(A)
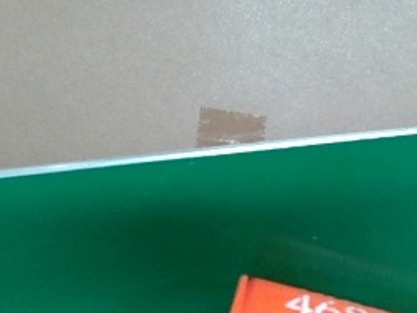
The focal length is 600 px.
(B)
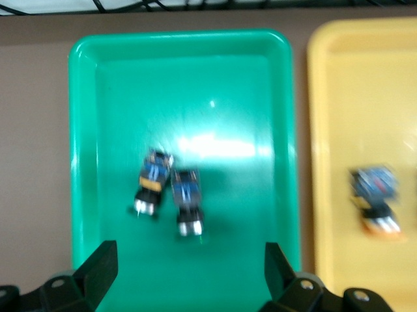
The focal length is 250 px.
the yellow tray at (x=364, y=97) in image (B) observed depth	30 cm
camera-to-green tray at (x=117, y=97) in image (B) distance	31 cm
